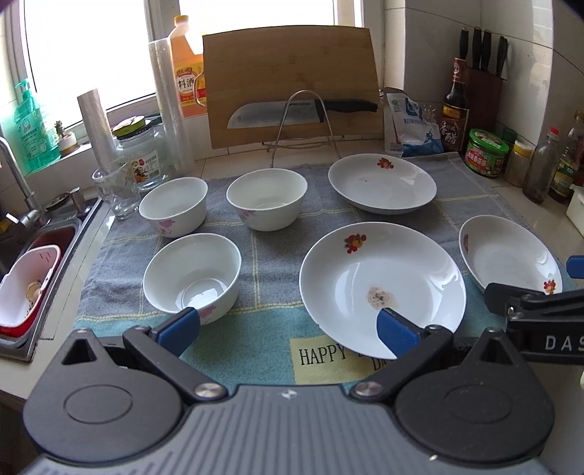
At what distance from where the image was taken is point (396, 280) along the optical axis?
0.288 metres

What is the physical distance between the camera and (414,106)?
50.0cm

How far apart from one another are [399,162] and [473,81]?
0.313 meters

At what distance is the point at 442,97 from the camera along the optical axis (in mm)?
542

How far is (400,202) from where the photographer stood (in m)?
0.399

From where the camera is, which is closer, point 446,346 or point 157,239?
point 446,346

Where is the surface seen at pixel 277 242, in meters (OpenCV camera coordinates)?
(-0.015, -0.002, 0.355)

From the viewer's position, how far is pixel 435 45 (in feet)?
1.470

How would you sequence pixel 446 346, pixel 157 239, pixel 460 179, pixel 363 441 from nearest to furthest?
pixel 363 441 < pixel 446 346 < pixel 157 239 < pixel 460 179

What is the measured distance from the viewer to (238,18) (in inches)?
18.98

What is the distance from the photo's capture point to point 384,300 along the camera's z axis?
0.885ft

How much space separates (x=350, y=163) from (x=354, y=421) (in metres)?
0.456

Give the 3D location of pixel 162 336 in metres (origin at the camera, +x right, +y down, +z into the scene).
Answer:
(-0.050, 0.036, 0.094)

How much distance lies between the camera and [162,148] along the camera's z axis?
48.5 cm

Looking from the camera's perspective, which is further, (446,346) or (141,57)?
(141,57)

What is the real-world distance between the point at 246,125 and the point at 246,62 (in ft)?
0.429

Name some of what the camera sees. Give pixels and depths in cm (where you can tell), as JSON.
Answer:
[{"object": "jar", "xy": [141, 154], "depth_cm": 44.3}, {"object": "glass", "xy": [115, 192]}, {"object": "sink", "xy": [64, 234], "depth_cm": 43.7}]

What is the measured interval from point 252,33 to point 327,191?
0.353 metres
